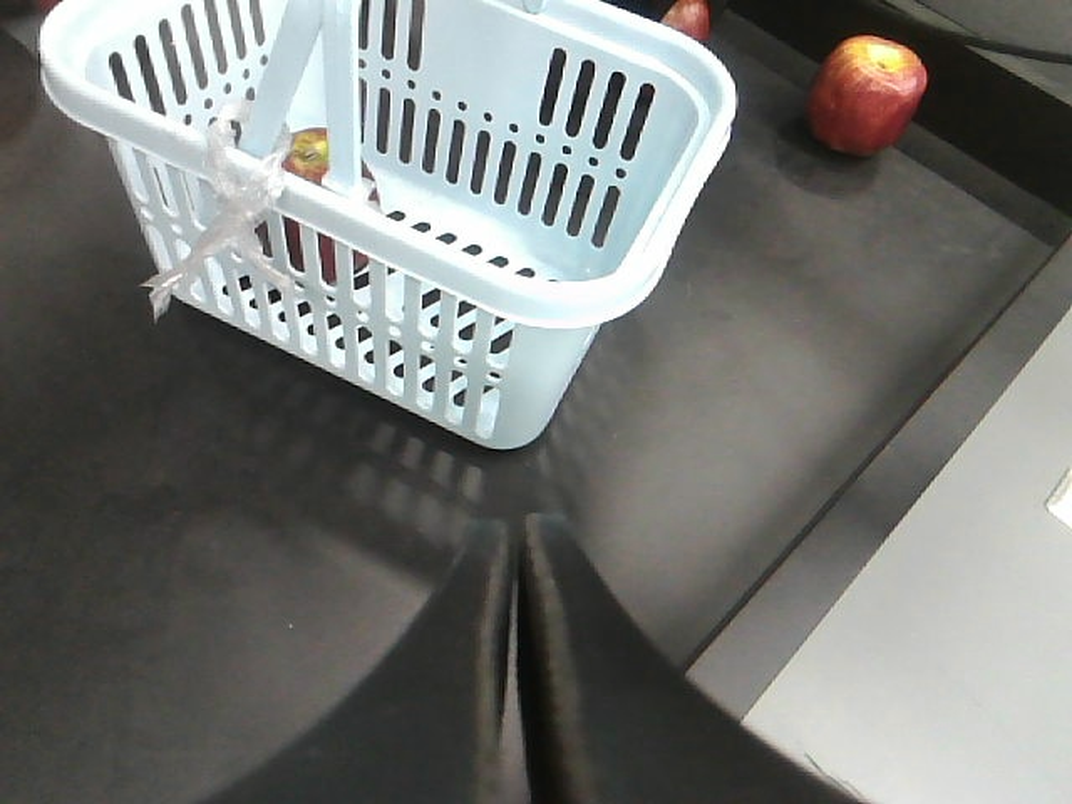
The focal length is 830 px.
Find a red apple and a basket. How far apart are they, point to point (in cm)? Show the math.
Red apple: pixel (868, 84), depth ≈ 57.3 cm
Basket: pixel (538, 138), depth ≈ 46.4 cm
Difference in the image plane ≈ 23.7 cm
Depth difference = 57.3 − 46.4 = 10.9 cm
Straight-line distance = √(difference in the image plane² + depth difference²) = √(23.7² + 10.9²) = 26.1 cm
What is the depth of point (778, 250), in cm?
54.8
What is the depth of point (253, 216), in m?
0.295
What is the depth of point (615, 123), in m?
0.429
